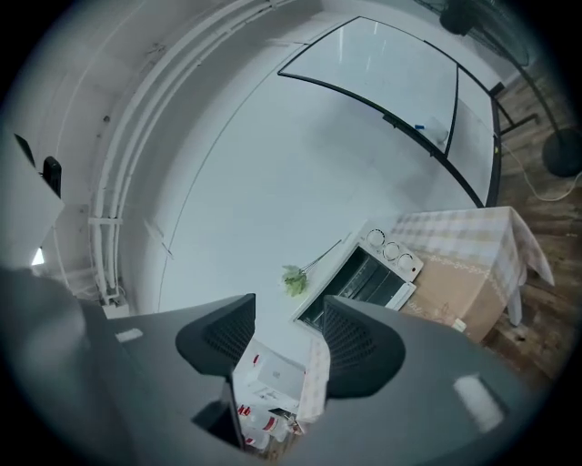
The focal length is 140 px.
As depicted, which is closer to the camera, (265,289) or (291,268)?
(291,268)

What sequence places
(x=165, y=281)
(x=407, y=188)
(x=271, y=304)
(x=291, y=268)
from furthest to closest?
(x=165, y=281) → (x=271, y=304) → (x=407, y=188) → (x=291, y=268)

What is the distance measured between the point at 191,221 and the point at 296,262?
2.950 ft

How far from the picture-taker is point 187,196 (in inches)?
39.04

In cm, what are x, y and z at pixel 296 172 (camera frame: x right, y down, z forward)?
(4.8, -33.6, 77.5)

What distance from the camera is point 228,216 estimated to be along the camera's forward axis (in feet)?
2.940

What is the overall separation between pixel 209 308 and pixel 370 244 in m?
0.388

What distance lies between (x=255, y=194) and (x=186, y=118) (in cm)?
130.5

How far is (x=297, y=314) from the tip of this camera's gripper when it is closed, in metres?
0.369

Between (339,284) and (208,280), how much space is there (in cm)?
101.9

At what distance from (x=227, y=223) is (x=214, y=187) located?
0.300 m

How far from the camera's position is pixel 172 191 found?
41.55 inches

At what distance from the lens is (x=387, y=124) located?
0.622m

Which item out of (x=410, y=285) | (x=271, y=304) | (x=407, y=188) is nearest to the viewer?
(x=410, y=285)

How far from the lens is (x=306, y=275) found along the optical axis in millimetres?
514

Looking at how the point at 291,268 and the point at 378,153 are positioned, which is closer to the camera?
the point at 291,268

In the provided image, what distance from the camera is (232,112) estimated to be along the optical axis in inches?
33.99

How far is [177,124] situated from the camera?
1.055m

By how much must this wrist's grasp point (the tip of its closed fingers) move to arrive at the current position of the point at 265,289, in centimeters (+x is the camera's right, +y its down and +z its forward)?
(-15.2, 35.3, 76.6)

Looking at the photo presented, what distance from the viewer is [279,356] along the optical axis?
870mm

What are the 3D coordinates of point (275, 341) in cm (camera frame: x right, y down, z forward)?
(-9.9, 86.6, 88.5)

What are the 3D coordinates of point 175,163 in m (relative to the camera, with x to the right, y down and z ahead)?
(-1.102, -0.646, 1.043)

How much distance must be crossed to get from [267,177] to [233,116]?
2.149 ft

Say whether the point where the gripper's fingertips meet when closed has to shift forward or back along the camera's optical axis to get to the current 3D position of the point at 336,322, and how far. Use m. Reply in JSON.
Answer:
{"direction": "back", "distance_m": 0.018}

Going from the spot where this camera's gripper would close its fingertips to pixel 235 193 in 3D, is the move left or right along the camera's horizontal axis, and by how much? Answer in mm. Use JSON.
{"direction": "left", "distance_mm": 355}

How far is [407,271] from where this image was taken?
324 millimetres
